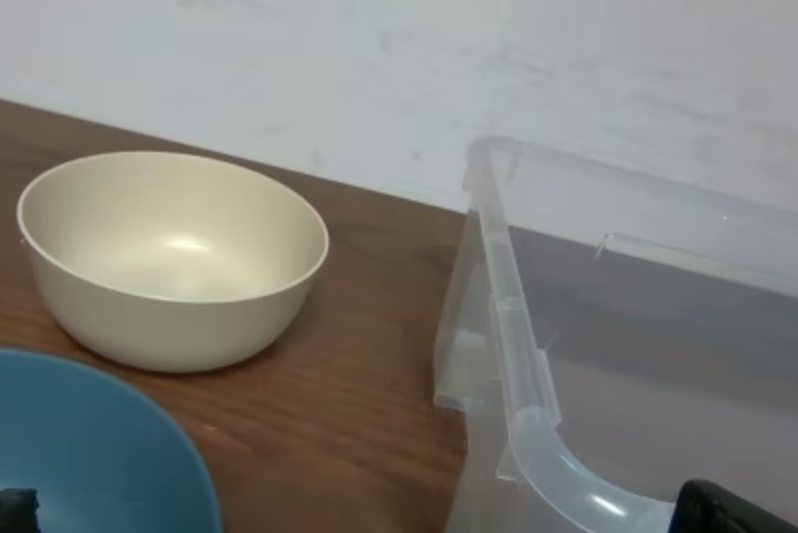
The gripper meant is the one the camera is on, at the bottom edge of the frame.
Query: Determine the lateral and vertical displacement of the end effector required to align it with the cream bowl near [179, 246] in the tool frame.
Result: 4 inches to the left, 4 inches down.
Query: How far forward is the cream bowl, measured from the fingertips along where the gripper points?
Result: ~13 inches.
